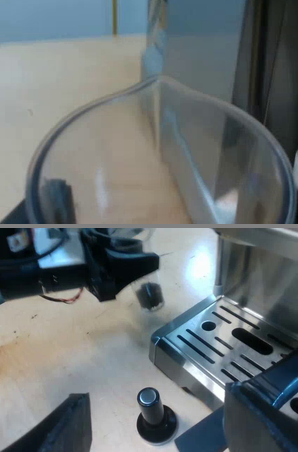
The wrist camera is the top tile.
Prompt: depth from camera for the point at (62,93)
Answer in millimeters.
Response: 404

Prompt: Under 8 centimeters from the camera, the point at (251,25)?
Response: no

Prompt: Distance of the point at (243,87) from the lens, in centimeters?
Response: 20.0

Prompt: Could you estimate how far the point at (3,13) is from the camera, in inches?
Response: 34.4

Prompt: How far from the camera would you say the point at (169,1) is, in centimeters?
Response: 28.3

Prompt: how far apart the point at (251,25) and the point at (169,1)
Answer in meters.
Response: 0.108

